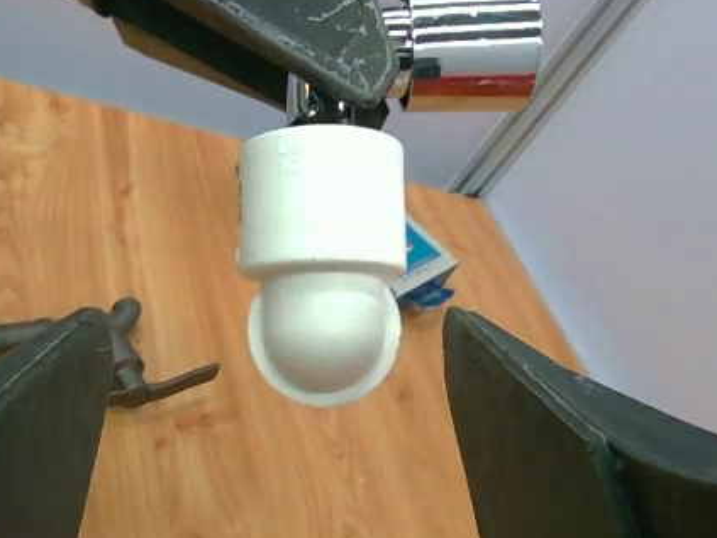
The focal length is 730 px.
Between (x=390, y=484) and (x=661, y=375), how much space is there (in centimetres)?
33.1

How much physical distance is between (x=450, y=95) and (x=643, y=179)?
63.9 centimetres

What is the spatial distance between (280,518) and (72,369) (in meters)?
0.34

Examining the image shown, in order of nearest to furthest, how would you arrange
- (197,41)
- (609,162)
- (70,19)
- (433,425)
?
(197,41)
(433,425)
(70,19)
(609,162)

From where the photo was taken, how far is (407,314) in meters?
0.64

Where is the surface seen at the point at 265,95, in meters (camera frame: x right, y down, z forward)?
(-0.023, -0.043, 0.177)

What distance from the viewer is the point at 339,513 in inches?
18.06

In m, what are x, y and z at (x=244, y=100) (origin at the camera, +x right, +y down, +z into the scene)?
(-0.116, -0.171, 0.728)

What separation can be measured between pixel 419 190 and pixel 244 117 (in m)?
0.21

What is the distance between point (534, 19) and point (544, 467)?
0.10 metres

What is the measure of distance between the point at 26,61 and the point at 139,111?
0.383 ft

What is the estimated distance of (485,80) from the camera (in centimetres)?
16.2

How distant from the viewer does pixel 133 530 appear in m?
0.38

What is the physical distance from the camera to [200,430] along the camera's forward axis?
44.5cm

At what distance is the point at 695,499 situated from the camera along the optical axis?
0.07 m

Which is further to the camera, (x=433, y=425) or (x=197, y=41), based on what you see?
(x=433, y=425)

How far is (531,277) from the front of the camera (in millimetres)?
828

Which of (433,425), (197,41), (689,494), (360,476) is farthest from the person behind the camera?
(433,425)

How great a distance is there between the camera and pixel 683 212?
70.9 cm

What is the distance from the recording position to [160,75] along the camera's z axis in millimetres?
680

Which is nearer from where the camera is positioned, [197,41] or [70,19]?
[197,41]

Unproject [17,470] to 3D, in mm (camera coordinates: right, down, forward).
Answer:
(-47, 28, 96)

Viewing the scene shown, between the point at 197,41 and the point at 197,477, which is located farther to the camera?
the point at 197,477
